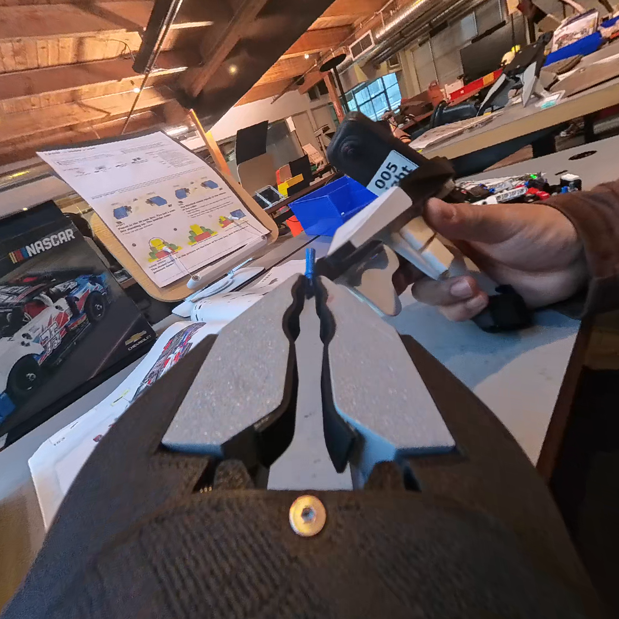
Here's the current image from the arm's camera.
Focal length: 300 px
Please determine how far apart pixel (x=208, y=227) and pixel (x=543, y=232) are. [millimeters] 607 millimetres
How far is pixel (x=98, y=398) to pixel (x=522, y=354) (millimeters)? 549 millimetres
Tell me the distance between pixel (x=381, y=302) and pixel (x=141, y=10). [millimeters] 5760 millimetres
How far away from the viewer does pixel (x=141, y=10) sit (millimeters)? 3852 millimetres
